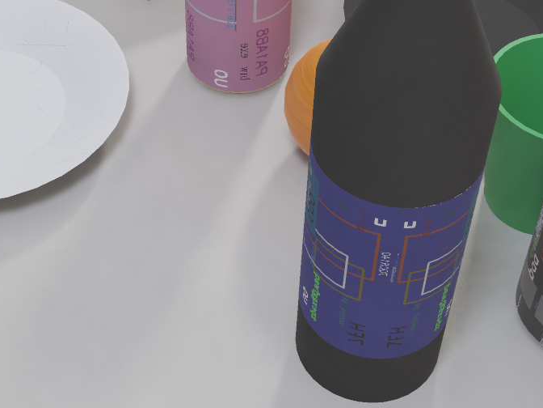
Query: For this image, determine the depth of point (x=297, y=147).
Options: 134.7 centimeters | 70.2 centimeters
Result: 70.2 centimeters
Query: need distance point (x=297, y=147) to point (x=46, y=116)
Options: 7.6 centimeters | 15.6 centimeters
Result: 15.6 centimeters
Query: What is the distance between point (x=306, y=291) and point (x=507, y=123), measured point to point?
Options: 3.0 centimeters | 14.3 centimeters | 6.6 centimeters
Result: 14.3 centimeters
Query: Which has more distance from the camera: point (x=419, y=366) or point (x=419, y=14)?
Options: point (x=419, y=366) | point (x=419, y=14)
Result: point (x=419, y=366)
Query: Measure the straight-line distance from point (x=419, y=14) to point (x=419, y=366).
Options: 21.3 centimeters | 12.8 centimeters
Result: 21.3 centimeters
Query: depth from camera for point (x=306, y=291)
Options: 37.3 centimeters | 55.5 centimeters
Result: 55.5 centimeters
